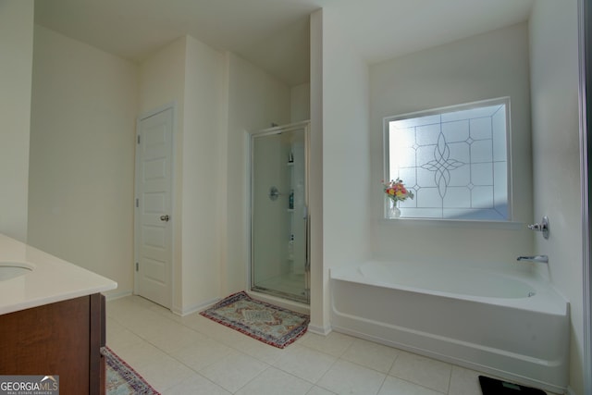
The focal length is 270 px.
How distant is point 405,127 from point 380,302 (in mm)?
1959

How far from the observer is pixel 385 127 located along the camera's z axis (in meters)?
3.09

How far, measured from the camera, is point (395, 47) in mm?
2801

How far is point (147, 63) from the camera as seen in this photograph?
3.02 m

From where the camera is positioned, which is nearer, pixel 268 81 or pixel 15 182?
pixel 15 182

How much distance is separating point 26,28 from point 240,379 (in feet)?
8.59

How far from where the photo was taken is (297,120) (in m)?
3.82

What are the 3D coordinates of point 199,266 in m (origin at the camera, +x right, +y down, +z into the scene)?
(-0.97, 0.70, 2.71)

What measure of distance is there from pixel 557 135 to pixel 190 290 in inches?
123

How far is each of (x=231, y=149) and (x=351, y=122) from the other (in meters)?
1.32

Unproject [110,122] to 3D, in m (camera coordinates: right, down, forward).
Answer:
(-2.02, -0.82, 2.92)

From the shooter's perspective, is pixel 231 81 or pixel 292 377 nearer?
pixel 292 377

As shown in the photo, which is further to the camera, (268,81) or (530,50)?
(268,81)

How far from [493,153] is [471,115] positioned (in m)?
0.44

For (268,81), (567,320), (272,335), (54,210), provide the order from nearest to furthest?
(567,320)
(272,335)
(54,210)
(268,81)

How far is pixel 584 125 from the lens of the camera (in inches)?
52.9

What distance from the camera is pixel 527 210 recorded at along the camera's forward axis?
2375mm

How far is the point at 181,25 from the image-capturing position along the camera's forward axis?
2.47 metres

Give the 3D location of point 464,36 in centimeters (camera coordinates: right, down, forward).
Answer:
(164, -156, 261)

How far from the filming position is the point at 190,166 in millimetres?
2641

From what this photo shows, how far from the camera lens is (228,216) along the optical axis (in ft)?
9.60

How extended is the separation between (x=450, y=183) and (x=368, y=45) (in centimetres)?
165

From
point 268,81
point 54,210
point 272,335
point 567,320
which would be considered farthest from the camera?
point 268,81
